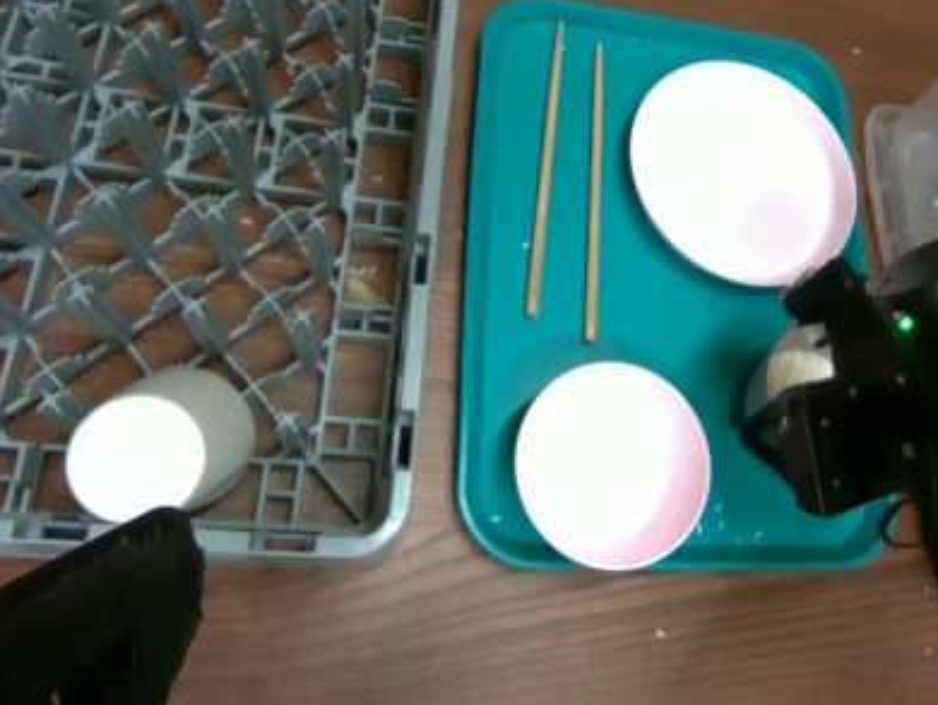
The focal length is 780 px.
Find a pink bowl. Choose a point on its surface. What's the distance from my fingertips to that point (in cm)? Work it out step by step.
Where the fingertips would meet: pixel (569, 550), depth ≈ 9.5 cm
Pink bowl: pixel (609, 441), depth ≈ 48.3 cm
Ahead = object depth − fingertip depth = 48.3 − 9.5 = 38.8 cm
Right of the fingertips ≈ 2.1 cm
Down from the fingertips ≈ 7.0 cm
Distance = √(ahead² + right² + down²) = √(38.8² + 2.1² + 7.0²) = 39.5 cm
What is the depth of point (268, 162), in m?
0.502
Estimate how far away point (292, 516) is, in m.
0.435
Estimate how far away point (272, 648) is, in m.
0.426
